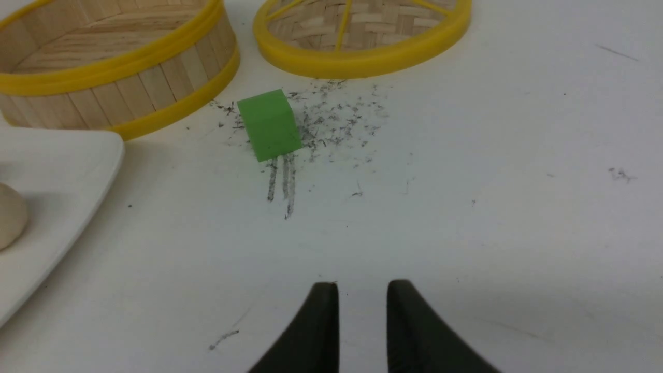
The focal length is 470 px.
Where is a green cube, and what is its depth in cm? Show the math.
Pixel: (270, 125)
Edge pixels: (260, 94), (280, 155)
Size in pixels = sqrt((280 - 260)^2 + (155 - 94)^2) = 64 px
True size: about 4.7 cm
Depth = focal length * true size / size in pixels = 470 * 4.7 / 64 = 34.5 cm
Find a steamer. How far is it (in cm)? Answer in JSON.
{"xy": [109, 62], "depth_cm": 35.3}
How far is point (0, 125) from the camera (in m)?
0.443
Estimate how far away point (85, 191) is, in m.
0.340
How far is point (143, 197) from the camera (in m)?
0.341
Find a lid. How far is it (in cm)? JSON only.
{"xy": [362, 31], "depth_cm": 42.9}
